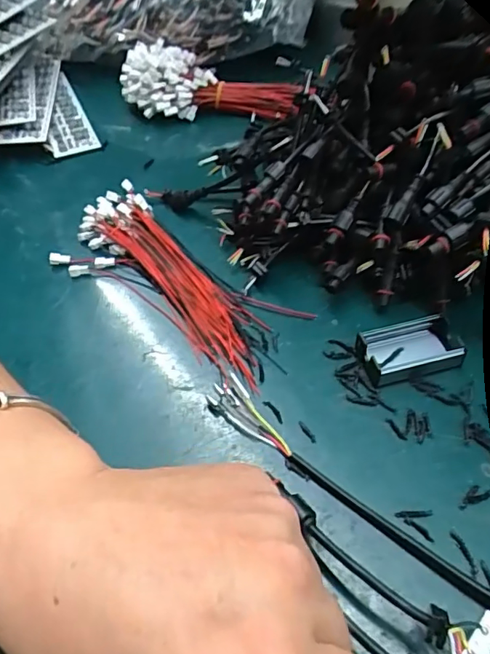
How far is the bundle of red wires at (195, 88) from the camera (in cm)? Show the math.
Endpoints: (126, 54), (296, 111)
Physical span ≈ 16.3 cm
Apparent span = √((296 - 126)² + (111 - 54)²) = 179 px
Focal length ≈ 520 px
Depth = focal length × physical span / apparent span = 520 × 16.3 / 179 = 47.4 cm
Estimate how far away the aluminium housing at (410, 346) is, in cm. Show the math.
Endpoints: (362, 361), (458, 338)
Physical span ≈ 5.5 cm
Apparent span = √((458 - 362)² + (361 - 338)²) = 99 px
Depth = focal length × physical span / apparent span = 520 × 5.5 / 99 = 28.9 cm
